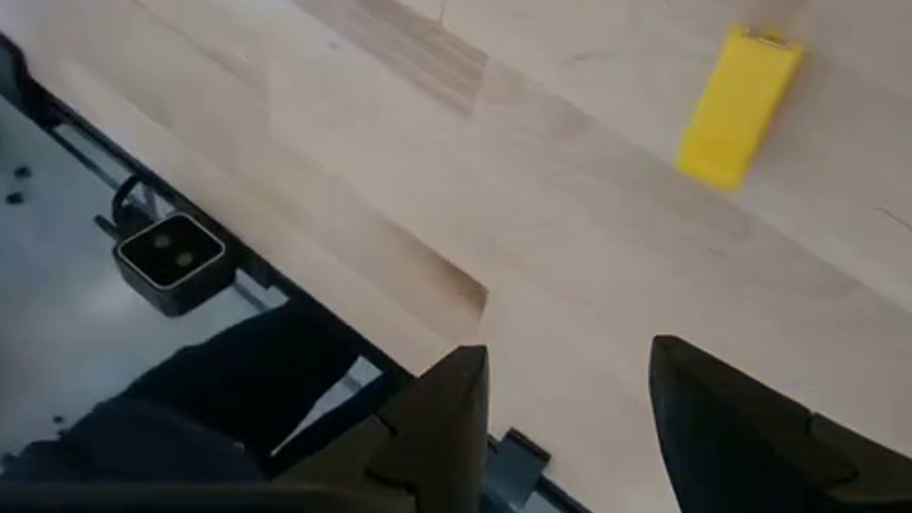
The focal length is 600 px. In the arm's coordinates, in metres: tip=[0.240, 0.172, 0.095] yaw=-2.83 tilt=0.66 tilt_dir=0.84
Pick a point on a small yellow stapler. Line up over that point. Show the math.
Small yellow stapler: pixel (738, 103)
Where the gripper would land: (710, 181)
Error right in the image ≈ 0.001 m
Error up in the image ≈ 0.021 m
Image right, in the arm's axes = (cos(yaw), sin(yaw)) = (cos(-2.83), sin(-2.83)) = (-0.952, -0.307)
Image up, in the arm's axes = (-sin(yaw), cos(yaw)) = (0.307, -0.952)
Move = error right * image right + error up * image up = 0.001 * (-0.952, -0.307) + 0.021 * (0.307, -0.952) = (0.005, -0.020) m
Target = tip + move = (0.240, 0.172) + (0.005, -0.020) = (0.245, 0.152) m
Length of the move = sqrt(0.005^2 + (-0.020)^2) = 0.021 m
Already lined up (within 0.02 m)? 0.021 >= 0.02, so no
